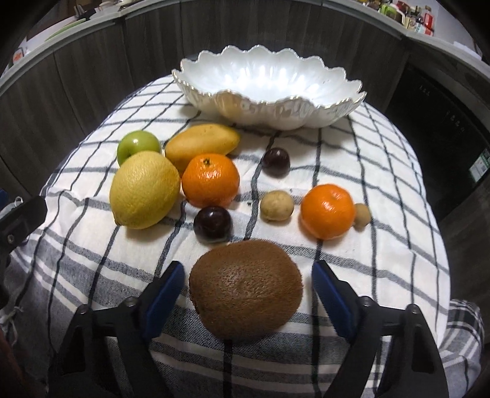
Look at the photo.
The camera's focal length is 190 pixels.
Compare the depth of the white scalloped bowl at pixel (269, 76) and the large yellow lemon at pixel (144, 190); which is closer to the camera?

Going with the large yellow lemon.

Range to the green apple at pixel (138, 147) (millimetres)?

Its depth is about 143mm.

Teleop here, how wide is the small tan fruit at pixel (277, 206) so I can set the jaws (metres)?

Approximately 0.027m.

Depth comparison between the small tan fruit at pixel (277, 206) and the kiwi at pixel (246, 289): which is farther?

The small tan fruit is the more distant one.

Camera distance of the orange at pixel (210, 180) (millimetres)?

Close to 136mm.

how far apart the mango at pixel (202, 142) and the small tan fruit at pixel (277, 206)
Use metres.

It's about 0.088m.

